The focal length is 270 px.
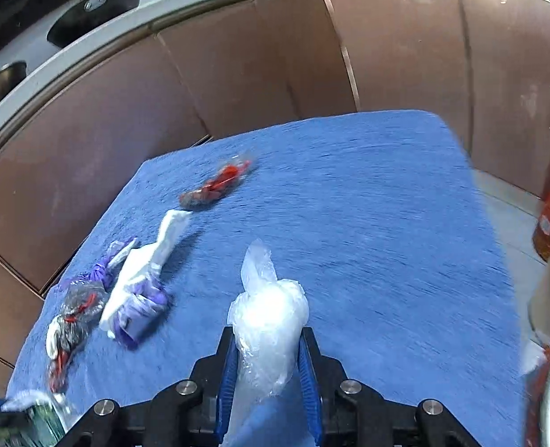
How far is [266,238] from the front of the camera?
0.244m

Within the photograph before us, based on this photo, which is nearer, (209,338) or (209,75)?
(209,338)

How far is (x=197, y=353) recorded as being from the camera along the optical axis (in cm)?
18.0

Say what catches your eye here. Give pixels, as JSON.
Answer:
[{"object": "crumpled clear plastic bag", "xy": [267, 321]}]

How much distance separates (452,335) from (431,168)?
17.2 centimetres

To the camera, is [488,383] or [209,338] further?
[209,338]

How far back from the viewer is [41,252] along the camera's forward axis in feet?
1.420

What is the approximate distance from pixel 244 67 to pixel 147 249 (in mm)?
578

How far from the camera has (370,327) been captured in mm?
154

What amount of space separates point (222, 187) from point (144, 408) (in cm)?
27.1

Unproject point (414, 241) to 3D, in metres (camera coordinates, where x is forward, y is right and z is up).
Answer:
(0.188, 0.105, -0.011)

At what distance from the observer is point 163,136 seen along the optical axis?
566 millimetres

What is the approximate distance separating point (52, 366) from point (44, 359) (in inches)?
2.82

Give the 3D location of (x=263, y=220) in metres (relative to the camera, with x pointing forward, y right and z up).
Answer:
(0.263, -0.011, 0.003)

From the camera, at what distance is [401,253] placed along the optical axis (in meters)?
0.185

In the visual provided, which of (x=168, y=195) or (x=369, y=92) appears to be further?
(x=369, y=92)

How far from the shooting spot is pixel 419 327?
14.2 centimetres

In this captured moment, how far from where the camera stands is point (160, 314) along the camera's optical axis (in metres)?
0.221
